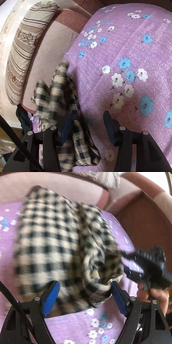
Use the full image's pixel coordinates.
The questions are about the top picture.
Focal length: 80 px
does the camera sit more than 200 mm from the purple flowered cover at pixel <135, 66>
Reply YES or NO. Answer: NO
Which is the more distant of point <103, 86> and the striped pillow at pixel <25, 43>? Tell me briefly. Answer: That would be the striped pillow at pixel <25, 43>.
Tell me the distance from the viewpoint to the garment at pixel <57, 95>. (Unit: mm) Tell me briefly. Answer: 164 mm.
